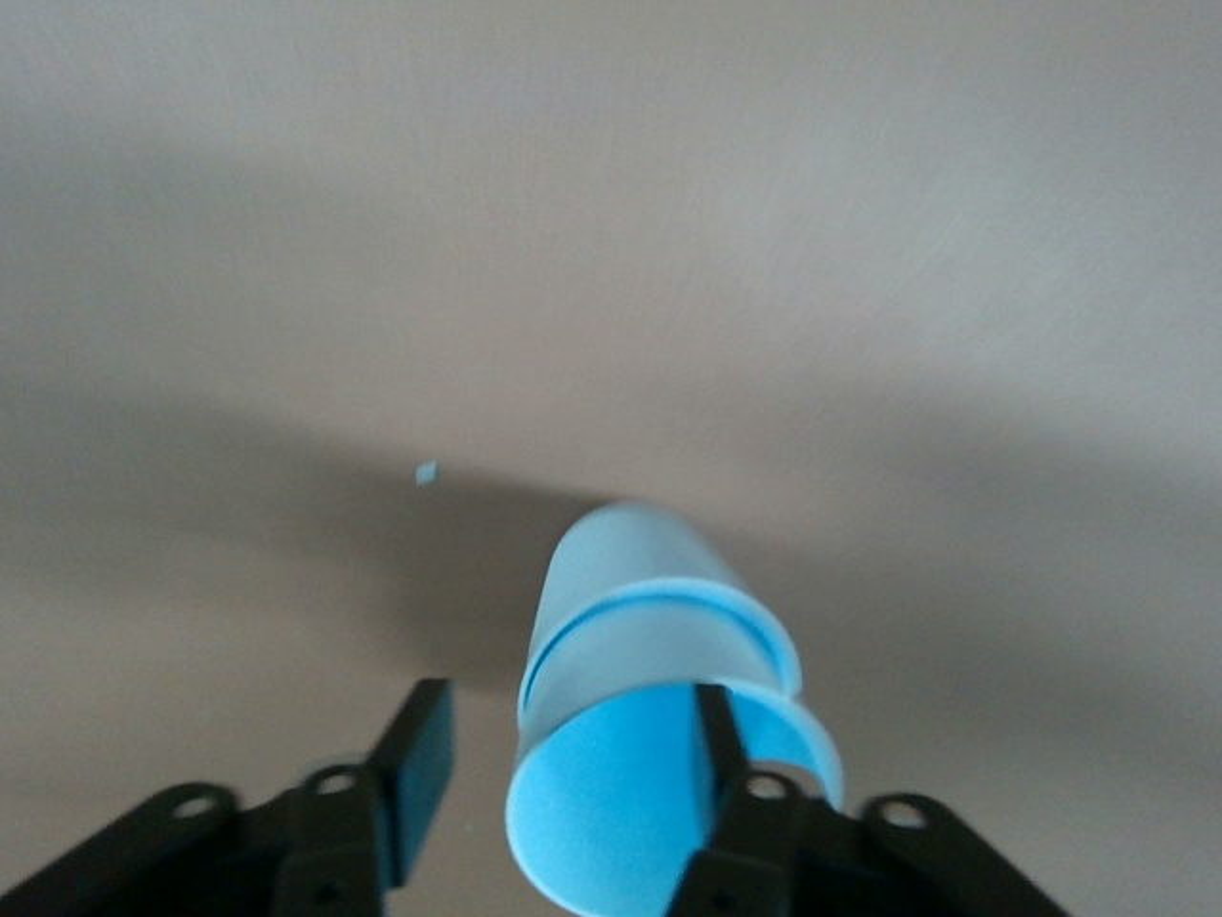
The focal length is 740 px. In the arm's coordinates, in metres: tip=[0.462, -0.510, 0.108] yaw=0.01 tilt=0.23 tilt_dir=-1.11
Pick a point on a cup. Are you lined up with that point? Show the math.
Cup: pixel (629, 575)
Spot straight below the gripper: (558, 587)
Offset right in the picture ≈ 0.018 m
Offset up in the picture ≈ 0.021 m
Picture right, in the arm's axes = (cos(yaw), sin(yaw)) = (cos(0.01), sin(0.01)) = (1.000, 0.010)
Picture up, in the arm's axes = (-sin(yaw), cos(yaw)) = (-0.010, 1.000)
Move = offset right × picture right + offset up × picture up = 0.018 × (1.000, 0.010) + 0.021 × (-0.010, 1.000) = (0.018, 0.021) m
Target = tip + move = (0.462, -0.510) + (0.018, 0.021) = (0.480, -0.489) m
Distance to move = √(0.018² + 0.021²) = 0.028 m
Lined up (within 0.02 m)? 0.028 ≥ 0.02, so no
